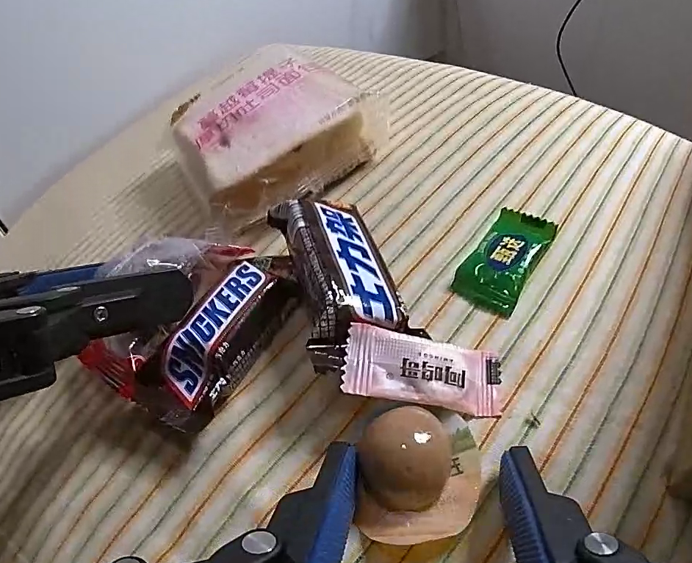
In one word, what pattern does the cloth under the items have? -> Stripes
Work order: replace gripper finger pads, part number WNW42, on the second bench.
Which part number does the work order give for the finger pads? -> The part number is WNW42.
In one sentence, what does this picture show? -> Packaged foods, including Snickers bars, a green-wrapped sweet, a pink packet, a brown egg and a pack of bread, lie on a striped cloth near black and blue gripper jaws.
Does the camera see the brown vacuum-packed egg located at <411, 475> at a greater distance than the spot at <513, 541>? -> yes
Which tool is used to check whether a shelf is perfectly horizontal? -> A spirit level
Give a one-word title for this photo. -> Snacks
